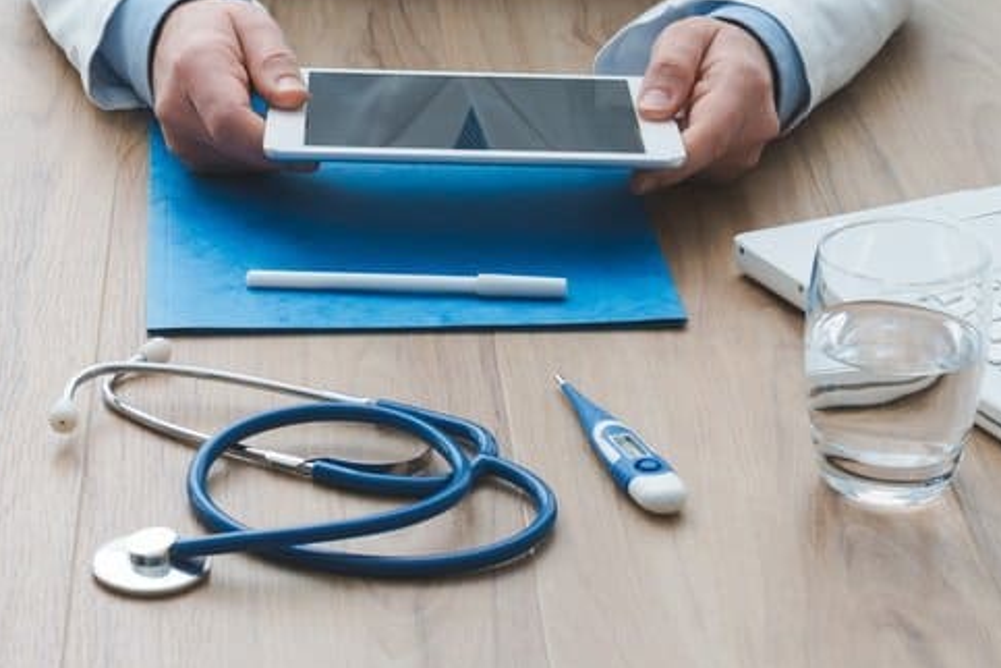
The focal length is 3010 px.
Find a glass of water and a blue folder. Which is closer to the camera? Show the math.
Glass of water: at (894, 355), depth ≈ 114.7 cm
Blue folder: at (401, 239), depth ≈ 132.7 cm
Comparison: 114.7 < 132.7
Answer: glass of water
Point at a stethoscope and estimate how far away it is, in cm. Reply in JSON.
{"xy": [303, 542], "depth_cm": 109.0}
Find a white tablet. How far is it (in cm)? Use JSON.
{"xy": [469, 119], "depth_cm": 136.2}
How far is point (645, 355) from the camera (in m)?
1.233
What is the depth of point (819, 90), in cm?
144.4
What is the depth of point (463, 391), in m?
1.205
